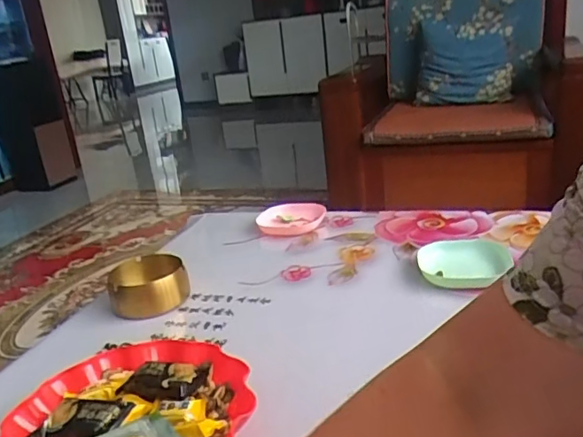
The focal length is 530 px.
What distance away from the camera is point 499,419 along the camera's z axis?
0.286m

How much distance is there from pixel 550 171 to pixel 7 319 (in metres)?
1.837

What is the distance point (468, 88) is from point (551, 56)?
0.408m

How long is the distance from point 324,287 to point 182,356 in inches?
10.37

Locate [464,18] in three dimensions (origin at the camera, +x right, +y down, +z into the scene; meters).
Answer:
(0.657, -0.761, 2.024)

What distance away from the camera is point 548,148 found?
1655 mm

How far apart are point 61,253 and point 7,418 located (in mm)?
2006

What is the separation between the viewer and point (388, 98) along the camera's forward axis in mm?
2239

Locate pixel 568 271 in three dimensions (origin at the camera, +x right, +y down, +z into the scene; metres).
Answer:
(0.129, 0.024, 0.248)

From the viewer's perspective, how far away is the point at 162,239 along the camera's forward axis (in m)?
2.471

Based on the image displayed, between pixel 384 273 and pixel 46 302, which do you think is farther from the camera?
pixel 46 302

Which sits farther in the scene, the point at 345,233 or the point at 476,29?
the point at 476,29

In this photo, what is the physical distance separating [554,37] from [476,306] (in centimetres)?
210.0

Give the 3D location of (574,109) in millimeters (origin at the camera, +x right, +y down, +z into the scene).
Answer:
(854, -330, 1610)

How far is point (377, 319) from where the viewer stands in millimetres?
759

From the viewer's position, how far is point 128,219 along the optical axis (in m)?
2.770

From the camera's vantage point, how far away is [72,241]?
99.49 inches

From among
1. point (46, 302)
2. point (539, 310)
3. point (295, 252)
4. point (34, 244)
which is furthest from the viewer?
point (34, 244)

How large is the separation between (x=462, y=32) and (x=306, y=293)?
5.211 ft

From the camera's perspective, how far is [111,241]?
2552 mm

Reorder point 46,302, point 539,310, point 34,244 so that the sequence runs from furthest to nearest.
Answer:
point 34,244, point 46,302, point 539,310

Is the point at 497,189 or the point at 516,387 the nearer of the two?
the point at 516,387

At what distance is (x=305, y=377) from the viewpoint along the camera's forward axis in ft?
2.280
